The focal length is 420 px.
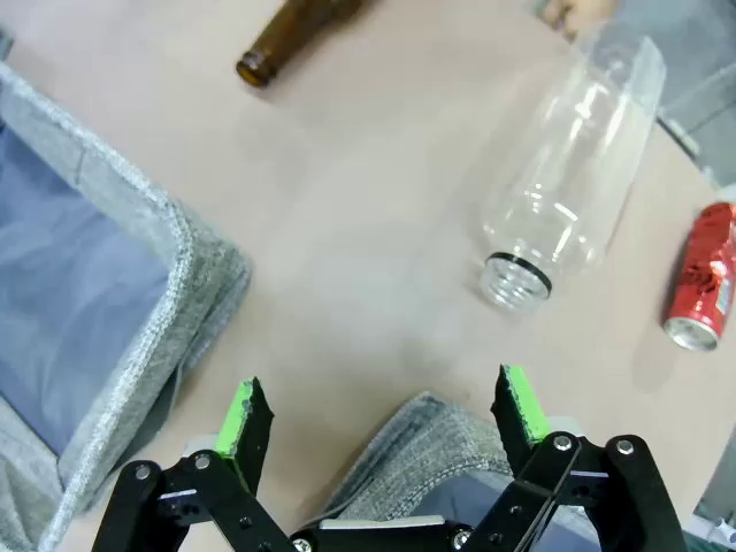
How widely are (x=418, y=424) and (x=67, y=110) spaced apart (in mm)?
332

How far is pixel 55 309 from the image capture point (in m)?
0.22

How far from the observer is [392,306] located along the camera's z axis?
0.831 ft

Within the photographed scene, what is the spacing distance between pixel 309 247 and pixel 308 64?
0.13 meters

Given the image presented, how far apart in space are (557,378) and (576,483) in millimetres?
194

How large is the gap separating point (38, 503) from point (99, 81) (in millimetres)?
301

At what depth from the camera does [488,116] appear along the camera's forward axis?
0.897ft

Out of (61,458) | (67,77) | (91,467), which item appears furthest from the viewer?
(67,77)

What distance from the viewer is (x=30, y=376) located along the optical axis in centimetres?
21.4

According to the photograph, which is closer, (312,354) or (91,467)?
(91,467)

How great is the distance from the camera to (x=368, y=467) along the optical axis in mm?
232

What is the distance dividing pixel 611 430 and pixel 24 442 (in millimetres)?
427

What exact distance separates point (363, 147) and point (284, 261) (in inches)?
3.50

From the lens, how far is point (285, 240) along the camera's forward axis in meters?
0.25

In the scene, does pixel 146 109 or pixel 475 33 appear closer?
pixel 146 109

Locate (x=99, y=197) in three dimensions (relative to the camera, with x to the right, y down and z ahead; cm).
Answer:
(-16.5, -5.3, 21.5)

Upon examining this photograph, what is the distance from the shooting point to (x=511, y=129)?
0.902 ft

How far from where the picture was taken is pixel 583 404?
10.43 inches

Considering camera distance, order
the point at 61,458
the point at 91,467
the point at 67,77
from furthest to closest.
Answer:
1. the point at 67,77
2. the point at 61,458
3. the point at 91,467

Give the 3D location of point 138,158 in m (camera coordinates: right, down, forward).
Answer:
(-0.153, -0.084, 0.241)

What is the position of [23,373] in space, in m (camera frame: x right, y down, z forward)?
(-0.238, 0.061, 0.213)

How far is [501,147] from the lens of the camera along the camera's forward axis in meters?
0.27

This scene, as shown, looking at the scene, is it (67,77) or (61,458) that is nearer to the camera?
(61,458)
